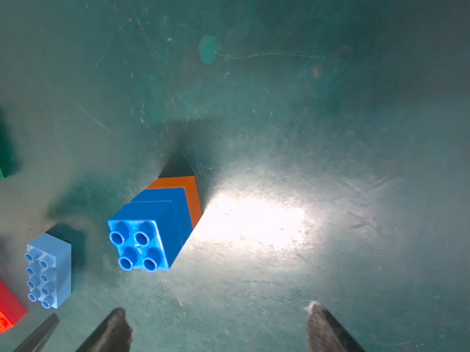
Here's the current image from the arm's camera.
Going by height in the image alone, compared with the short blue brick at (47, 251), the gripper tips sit lower.
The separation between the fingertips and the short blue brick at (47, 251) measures 8.5 inches.
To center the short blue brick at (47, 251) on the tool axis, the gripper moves 6.1 inches to the left and 3.2 inches down.
